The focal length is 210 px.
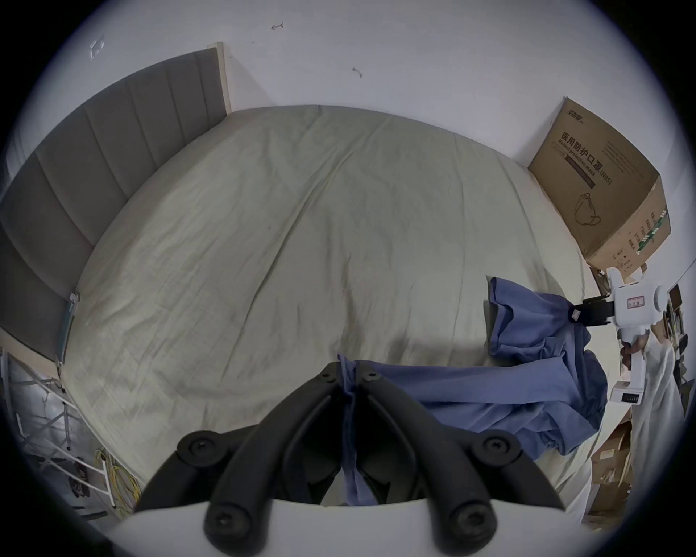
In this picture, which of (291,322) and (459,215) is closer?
(291,322)

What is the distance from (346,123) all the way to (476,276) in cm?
58.8

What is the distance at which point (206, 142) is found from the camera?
0.460 meters

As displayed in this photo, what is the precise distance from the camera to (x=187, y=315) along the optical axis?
8.23 inches

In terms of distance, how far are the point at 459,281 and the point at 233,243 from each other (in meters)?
0.333

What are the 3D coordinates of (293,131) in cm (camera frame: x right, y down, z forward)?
(-15.7, -42.5, 47.9)

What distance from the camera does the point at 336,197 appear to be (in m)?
0.332

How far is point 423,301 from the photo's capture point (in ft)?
0.826

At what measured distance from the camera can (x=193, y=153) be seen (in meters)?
0.423

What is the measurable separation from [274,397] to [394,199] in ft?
1.150

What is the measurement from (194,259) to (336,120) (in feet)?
1.982

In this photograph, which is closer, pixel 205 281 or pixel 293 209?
pixel 205 281

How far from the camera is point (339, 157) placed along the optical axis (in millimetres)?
406

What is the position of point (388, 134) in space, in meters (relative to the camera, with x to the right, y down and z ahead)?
(0.121, -0.435, 0.514)

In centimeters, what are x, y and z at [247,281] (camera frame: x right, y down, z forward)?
(-12.8, 0.2, 24.1)

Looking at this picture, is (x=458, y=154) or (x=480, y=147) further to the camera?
(x=480, y=147)

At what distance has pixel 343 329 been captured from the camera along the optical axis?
22.5cm

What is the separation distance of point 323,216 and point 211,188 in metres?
0.256

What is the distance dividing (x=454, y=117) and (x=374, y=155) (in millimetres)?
587

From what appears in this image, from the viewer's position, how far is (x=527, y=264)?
1.029 ft

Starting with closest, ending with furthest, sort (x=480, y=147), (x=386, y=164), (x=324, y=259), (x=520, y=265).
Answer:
(x=324, y=259) < (x=520, y=265) < (x=386, y=164) < (x=480, y=147)

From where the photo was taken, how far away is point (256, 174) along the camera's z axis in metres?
0.357

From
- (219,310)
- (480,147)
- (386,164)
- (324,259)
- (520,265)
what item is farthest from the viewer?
(480,147)
